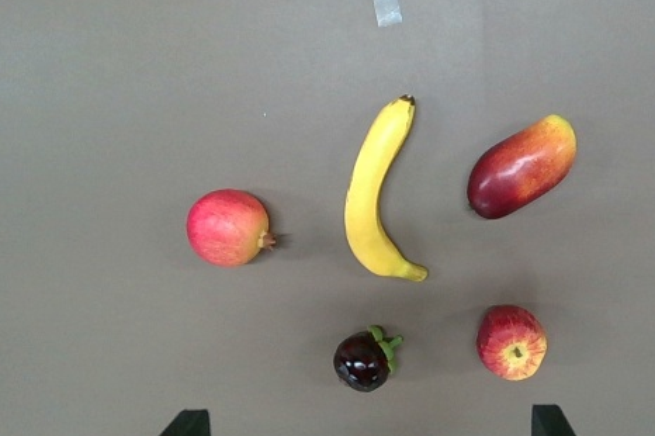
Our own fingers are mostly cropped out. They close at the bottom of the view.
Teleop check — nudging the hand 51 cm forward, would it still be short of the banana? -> no
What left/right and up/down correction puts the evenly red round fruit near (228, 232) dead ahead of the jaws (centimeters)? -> left by 16.2, up by 1.4
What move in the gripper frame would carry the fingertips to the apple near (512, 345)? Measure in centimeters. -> right by 11.0, down by 9.7, forward by 36.0
